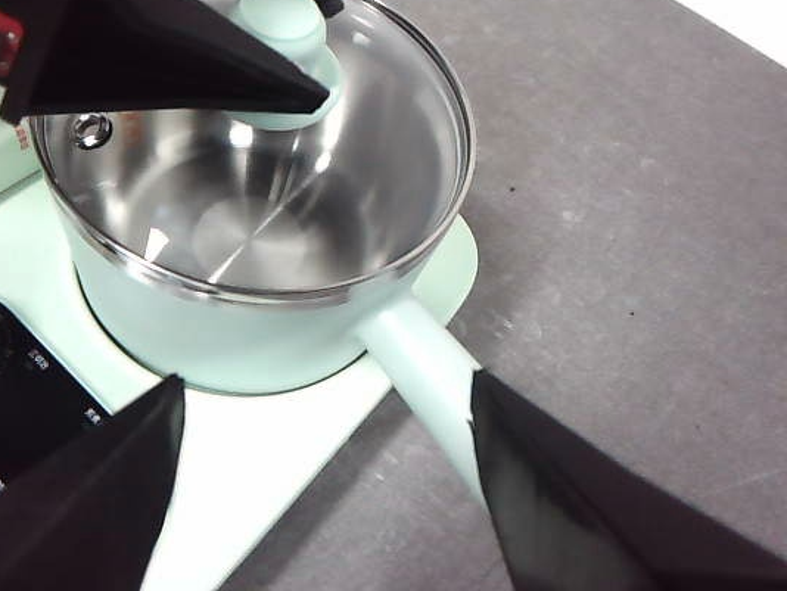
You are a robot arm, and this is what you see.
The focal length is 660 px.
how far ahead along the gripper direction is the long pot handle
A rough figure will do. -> About 9 cm.
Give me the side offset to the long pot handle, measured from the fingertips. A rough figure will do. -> 3 cm right, more or less.
